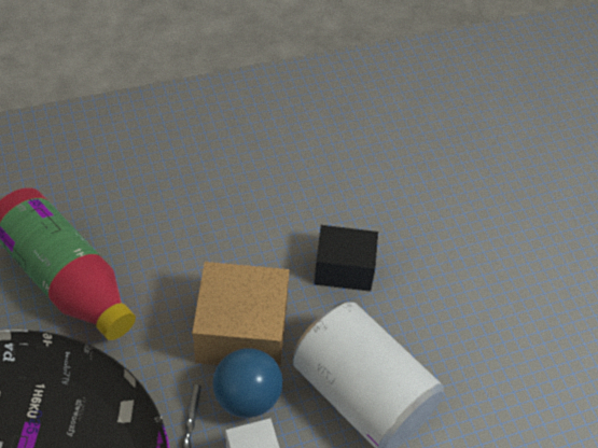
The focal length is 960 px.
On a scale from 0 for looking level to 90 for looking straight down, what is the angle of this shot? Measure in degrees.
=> 54 degrees
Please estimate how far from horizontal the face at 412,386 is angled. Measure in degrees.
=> 7 degrees
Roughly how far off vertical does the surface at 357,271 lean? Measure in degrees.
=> 1 degree
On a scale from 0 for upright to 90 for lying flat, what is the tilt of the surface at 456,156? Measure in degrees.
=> 90 degrees
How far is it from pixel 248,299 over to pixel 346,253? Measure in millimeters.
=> 103 millimetres
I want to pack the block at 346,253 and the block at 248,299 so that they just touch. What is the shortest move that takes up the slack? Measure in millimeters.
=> 30 millimetres
